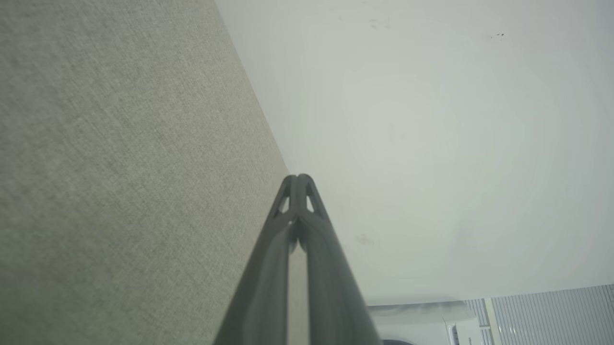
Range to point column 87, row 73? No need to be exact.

It's roughly 5 inches from the lens.

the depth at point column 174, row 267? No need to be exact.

I'd estimate 7 inches.

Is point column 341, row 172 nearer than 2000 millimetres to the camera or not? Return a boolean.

True

